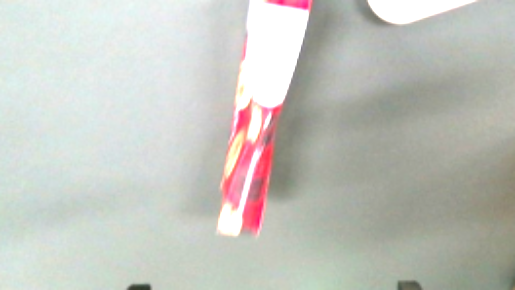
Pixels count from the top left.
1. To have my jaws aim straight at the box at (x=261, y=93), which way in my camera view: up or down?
Up.
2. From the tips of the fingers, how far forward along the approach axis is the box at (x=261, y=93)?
18.2 cm.
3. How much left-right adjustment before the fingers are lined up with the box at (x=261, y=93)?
Left by 2.0 cm.
